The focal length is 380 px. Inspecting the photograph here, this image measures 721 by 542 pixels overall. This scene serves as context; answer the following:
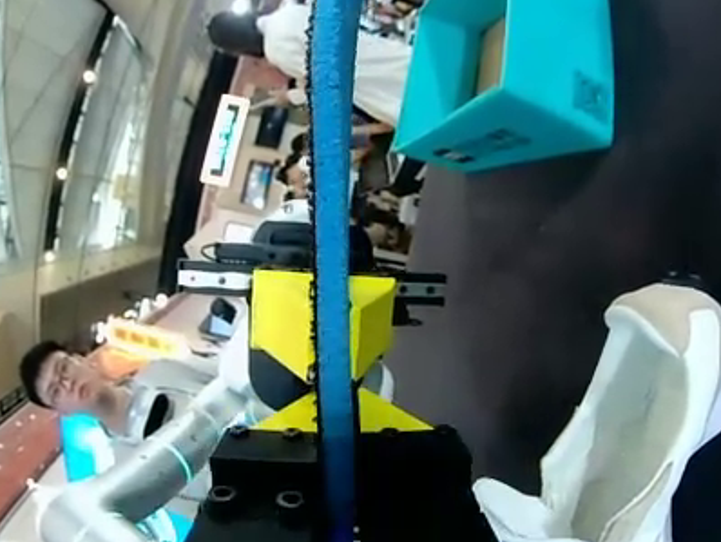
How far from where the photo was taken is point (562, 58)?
0.925 feet

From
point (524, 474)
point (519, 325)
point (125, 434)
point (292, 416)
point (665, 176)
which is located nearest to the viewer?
point (292, 416)

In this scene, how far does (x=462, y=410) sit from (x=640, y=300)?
0.399m

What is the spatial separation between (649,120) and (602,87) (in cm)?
6.5

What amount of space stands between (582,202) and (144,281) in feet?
25.094

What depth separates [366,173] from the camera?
2.567 m

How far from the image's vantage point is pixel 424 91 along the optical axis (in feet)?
2.039

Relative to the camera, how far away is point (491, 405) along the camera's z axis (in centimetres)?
44.5

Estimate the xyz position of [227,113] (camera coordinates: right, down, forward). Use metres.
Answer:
(-2.425, -2.873, 6.260)

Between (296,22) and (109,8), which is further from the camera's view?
(109,8)

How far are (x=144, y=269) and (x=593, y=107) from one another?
7634mm

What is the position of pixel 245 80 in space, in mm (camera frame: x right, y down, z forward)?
(-2080, -3461, 6120)

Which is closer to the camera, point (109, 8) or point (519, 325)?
point (519, 325)

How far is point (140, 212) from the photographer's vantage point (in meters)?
6.301

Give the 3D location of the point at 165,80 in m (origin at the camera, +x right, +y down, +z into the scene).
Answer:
(-3.444, -3.356, 5.528)

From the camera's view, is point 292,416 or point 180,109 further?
point 180,109

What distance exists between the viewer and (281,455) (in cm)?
7.3

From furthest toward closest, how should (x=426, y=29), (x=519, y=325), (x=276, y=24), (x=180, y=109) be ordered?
1. (x=180, y=109)
2. (x=276, y=24)
3. (x=426, y=29)
4. (x=519, y=325)

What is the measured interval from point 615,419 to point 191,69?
738.0cm

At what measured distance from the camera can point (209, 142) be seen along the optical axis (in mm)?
6436

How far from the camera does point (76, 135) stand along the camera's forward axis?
14.659ft

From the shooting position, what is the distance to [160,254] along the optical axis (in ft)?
22.722

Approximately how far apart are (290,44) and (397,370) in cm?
115.3
